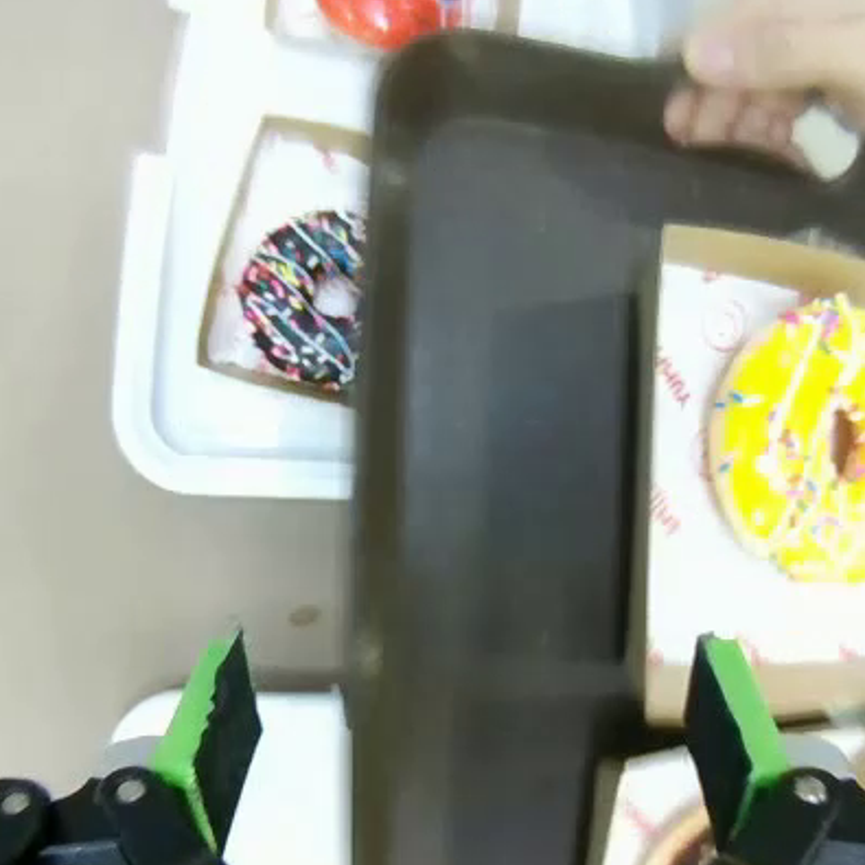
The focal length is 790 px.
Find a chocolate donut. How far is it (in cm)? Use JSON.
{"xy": [309, 344], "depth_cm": 38.6}
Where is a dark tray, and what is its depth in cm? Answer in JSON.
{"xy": [528, 180], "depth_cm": 26.8}
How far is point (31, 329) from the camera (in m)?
0.398
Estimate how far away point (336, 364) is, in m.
0.390
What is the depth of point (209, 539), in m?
0.416
